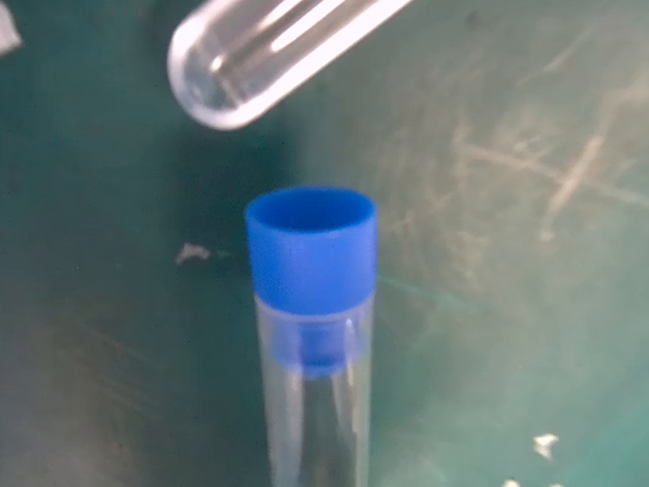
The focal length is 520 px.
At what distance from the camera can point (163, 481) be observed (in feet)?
0.344

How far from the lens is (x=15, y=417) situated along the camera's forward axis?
3.77 inches

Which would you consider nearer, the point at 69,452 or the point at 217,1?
the point at 217,1

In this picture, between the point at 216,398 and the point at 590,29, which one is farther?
the point at 216,398

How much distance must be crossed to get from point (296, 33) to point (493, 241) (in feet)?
0.148

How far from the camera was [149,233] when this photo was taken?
0.083 meters

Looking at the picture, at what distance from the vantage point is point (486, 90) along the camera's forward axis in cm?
7.6

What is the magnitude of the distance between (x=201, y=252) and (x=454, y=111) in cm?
4.5

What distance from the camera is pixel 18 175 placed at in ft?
0.253

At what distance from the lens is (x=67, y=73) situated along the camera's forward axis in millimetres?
72

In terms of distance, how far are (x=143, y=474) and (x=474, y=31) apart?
9.4 centimetres

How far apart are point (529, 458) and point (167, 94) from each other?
3.74 inches

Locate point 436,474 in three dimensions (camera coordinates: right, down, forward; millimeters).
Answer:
(23, 43, 110)

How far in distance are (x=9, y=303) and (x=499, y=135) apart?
8.2 cm

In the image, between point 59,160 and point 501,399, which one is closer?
point 59,160

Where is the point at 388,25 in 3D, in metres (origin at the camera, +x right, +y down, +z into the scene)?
(0.009, -0.029, 0.072)

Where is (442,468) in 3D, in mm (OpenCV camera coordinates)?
(24, 42, 109)

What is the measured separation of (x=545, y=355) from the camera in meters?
0.099

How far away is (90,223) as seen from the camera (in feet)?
0.266

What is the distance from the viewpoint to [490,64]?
0.246ft

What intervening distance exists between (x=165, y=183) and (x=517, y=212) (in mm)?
56
